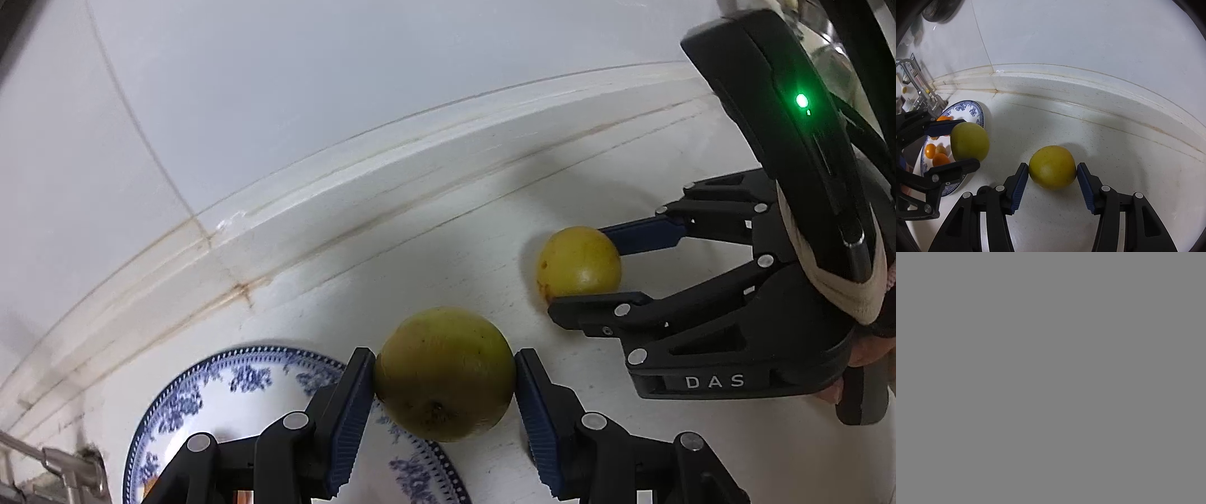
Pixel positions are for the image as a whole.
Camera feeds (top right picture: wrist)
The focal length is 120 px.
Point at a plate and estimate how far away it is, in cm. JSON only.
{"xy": [973, 108], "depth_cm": 20.2}
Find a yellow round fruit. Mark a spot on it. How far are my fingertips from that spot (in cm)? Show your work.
Where the fingertips would meet: pixel (1054, 166), depth ≈ 12.9 cm
Yellow round fruit: pixel (1051, 168), depth ≈ 10.2 cm
Ahead = object depth - fingertip depth = 10.2 - 12.9 = -2.7 cm
Right of the fingertips ≈ -0.2 cm
Down from the fingertips ≈ -0.6 cm
Straight-line distance = sqrt(ahead^2 + right^2 + down^2) = sqrt((-2.7)^2 + (-0.2)^2 + (-0.6)^2) = 2.8 cm
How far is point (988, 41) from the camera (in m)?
0.143
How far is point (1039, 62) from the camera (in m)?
0.167
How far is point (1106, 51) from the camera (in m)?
0.115
